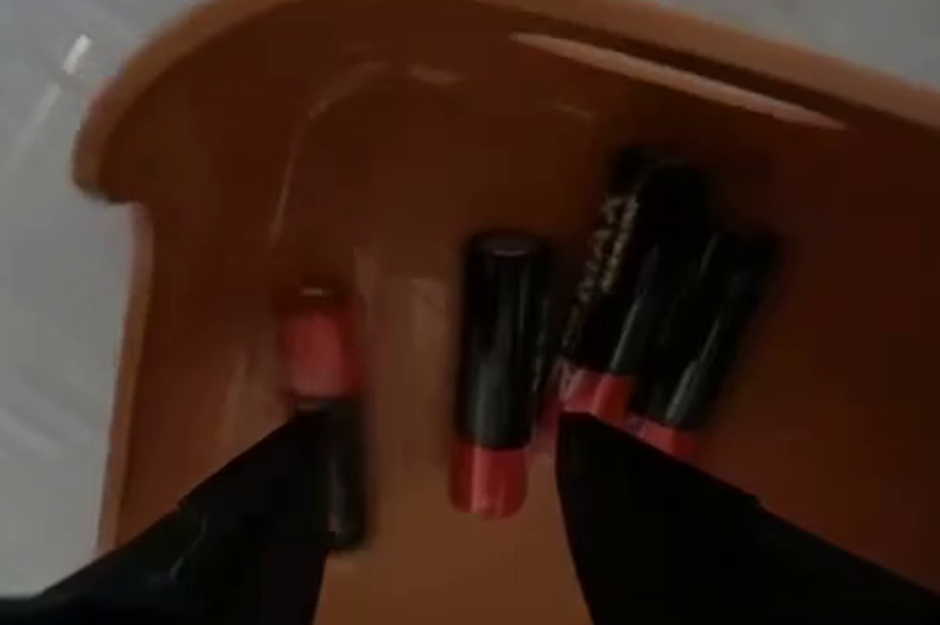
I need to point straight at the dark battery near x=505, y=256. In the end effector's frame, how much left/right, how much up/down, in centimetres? right: 1.0 / up: 2.1
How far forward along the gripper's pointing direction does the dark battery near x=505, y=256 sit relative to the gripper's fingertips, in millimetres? 20
